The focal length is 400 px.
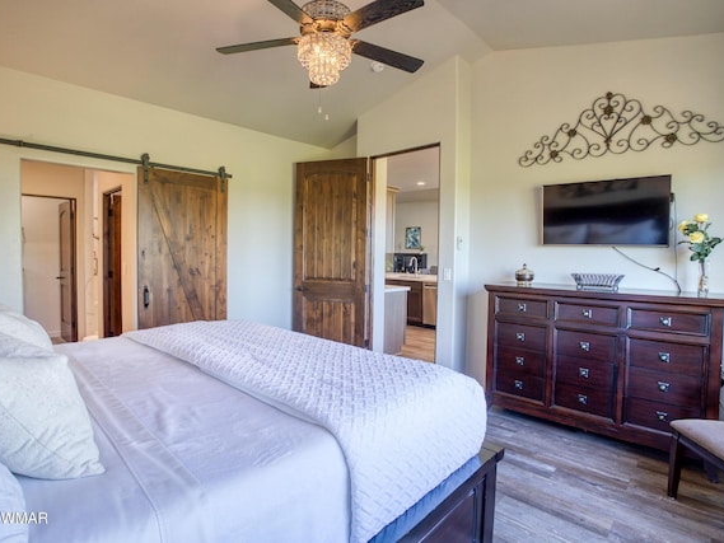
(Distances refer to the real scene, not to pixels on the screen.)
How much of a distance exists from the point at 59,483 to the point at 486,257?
3519 millimetres

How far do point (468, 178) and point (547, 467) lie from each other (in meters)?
2.51

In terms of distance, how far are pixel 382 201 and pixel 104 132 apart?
2.78 m

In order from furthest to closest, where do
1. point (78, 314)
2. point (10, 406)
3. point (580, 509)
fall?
point (78, 314) → point (580, 509) → point (10, 406)

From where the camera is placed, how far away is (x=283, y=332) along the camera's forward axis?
251 centimetres

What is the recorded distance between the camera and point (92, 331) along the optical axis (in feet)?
17.6

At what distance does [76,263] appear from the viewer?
5361mm

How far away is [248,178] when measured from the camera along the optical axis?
440 centimetres

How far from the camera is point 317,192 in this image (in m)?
4.45

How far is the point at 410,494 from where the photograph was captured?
1362mm

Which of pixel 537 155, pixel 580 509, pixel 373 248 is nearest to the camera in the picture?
pixel 580 509

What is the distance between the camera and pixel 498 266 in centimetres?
378

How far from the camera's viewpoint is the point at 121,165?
11.4 ft

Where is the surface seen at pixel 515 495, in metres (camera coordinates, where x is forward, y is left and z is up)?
(2.30, -0.87, -1.26)

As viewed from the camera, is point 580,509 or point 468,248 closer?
point 580,509

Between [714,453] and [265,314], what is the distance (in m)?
3.88

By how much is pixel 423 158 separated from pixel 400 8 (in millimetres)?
3462

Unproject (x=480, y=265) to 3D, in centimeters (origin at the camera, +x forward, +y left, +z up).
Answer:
(388, -112, 6)

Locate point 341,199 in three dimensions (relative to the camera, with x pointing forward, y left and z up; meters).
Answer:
(4.32, 0.22, 0.78)

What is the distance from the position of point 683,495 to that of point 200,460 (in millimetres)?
2667

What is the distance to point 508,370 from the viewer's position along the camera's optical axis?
130 inches

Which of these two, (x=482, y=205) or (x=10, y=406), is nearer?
(x=10, y=406)

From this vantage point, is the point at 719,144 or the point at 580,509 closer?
the point at 580,509
